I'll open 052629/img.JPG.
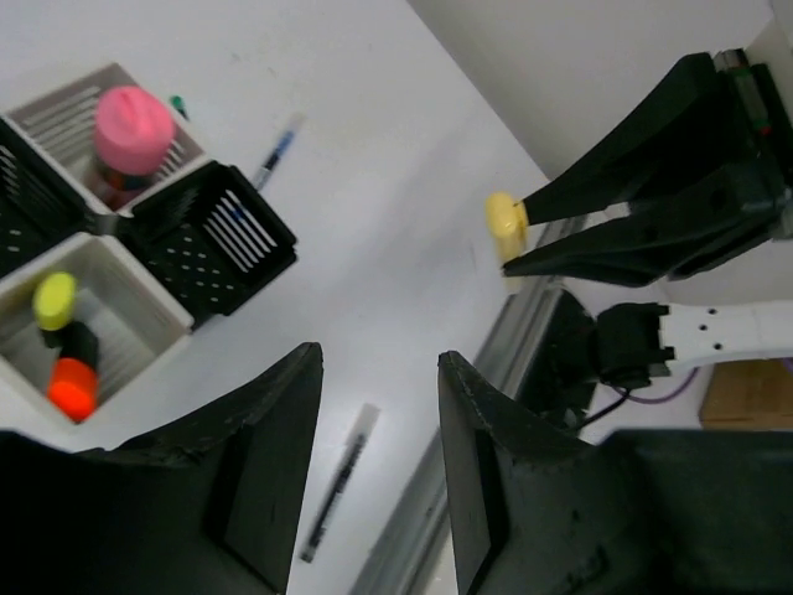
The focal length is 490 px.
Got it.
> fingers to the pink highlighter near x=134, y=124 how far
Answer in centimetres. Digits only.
22.1
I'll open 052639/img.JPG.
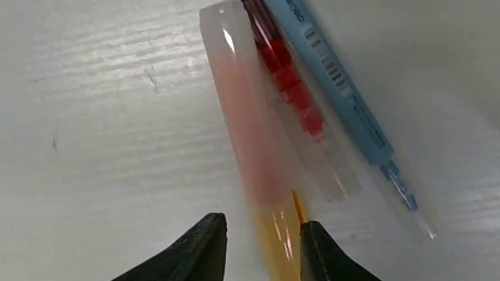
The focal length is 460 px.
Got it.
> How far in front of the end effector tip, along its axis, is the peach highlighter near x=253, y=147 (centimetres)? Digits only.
3.6
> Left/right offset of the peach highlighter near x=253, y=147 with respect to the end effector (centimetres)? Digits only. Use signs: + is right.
-0.4
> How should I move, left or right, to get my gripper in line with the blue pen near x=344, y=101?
right
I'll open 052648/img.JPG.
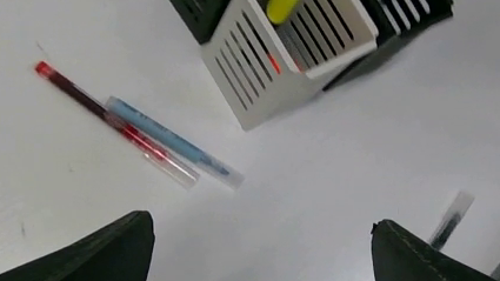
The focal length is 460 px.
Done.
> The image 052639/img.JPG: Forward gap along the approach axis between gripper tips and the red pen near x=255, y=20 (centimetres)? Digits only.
6.6
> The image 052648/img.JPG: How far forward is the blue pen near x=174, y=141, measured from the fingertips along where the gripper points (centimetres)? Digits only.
16.4
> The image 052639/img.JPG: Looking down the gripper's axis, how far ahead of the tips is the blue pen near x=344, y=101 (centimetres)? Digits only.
4.9
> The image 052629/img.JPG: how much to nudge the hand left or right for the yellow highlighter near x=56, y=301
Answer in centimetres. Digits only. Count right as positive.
-17.2
